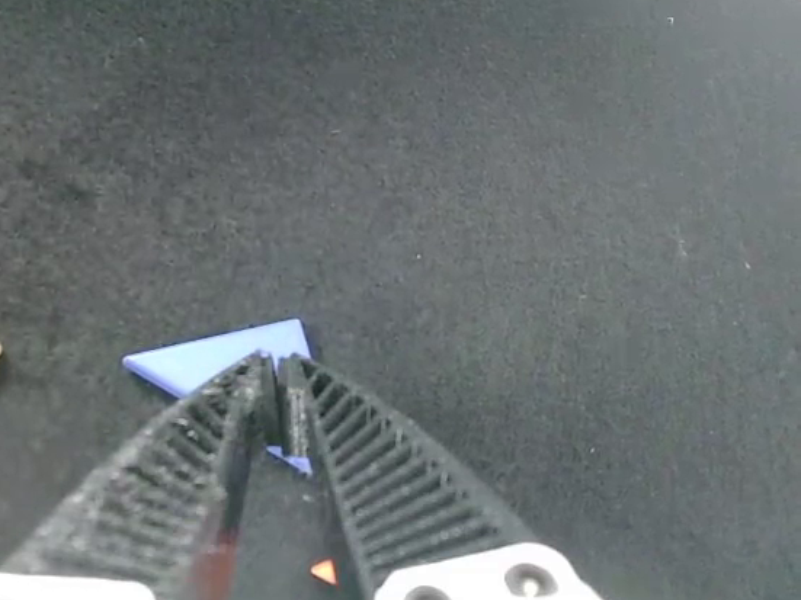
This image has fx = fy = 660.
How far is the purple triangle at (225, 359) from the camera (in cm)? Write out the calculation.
Actual span ≈ 4.4 cm
Endpoints: (142, 378), (306, 342)
Apparent span = √((306 − 142)² + (378 − 342)²) = 168 px
Distance = focal length × actual span ÷ apparent span = 660 × 4.4 ÷ 168 = 17.3 cm
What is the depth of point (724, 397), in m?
0.21
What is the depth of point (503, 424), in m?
0.19
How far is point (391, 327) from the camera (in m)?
0.20
